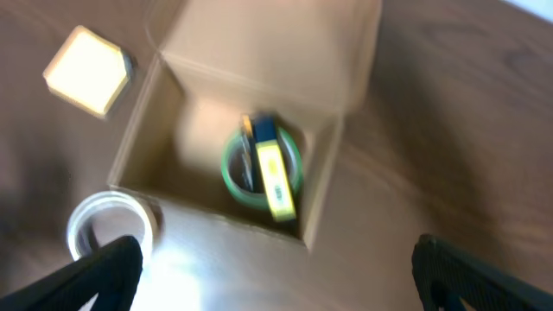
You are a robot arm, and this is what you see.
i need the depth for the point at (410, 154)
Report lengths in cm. 38.8 cm
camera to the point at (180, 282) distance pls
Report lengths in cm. 34.0 cm
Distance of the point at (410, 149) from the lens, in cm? 38.9 cm
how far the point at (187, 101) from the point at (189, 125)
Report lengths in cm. 3.2 cm
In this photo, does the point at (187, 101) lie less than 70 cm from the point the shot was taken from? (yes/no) Yes
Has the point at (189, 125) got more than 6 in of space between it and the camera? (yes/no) Yes
